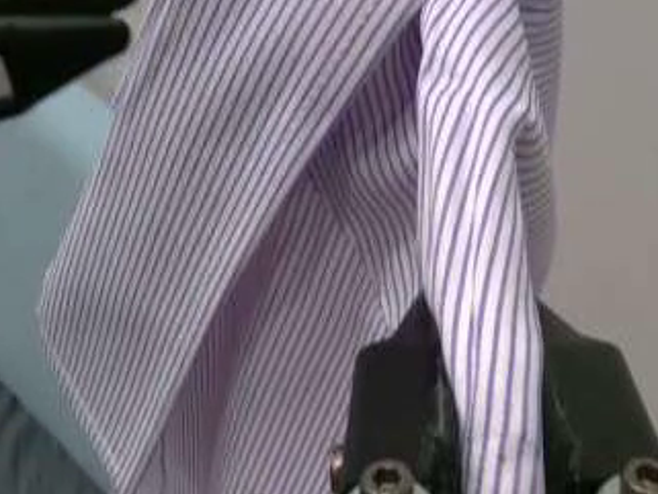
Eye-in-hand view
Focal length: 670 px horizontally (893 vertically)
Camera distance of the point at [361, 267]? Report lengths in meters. around 0.164 meters
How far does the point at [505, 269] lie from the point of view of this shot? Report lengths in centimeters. around 11.4 centimeters
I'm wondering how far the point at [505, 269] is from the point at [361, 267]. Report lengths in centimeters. around 5.5 centimeters
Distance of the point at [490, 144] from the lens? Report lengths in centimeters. around 12.3 centimeters
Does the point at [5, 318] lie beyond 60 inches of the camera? no
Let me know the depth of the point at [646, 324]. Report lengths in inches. around 23.5 inches
